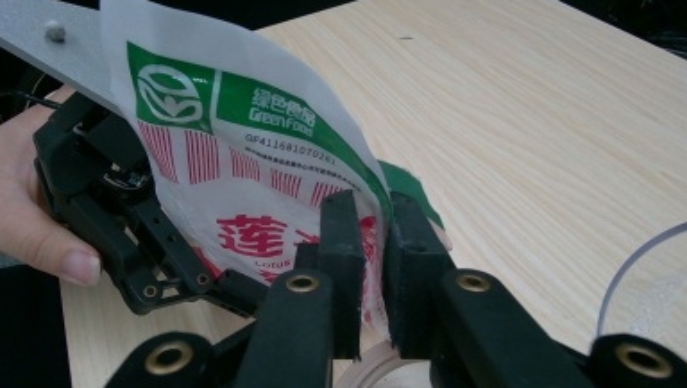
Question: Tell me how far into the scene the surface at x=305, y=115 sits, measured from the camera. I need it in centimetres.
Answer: 8.8 centimetres

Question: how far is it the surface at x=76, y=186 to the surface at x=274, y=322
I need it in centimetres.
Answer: 13.7 centimetres

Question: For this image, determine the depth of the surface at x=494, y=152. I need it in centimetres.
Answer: 32.7 centimetres

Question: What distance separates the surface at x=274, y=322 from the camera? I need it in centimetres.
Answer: 6.0 centimetres

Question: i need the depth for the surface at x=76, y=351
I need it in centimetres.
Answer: 22.3 centimetres

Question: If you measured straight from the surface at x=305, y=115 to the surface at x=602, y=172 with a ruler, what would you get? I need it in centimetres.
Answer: 30.9 centimetres

